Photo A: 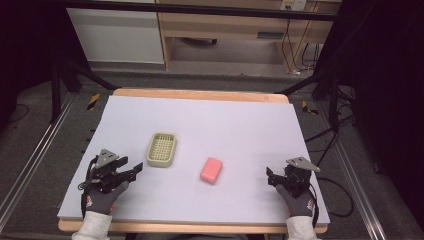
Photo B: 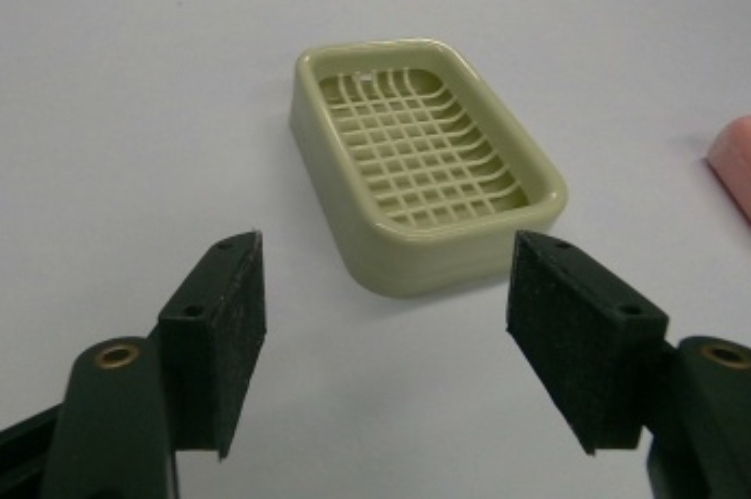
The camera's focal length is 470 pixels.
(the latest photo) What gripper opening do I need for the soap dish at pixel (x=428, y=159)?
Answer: approximately 3.5 inches
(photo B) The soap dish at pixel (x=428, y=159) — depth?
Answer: approximately 8.1 inches
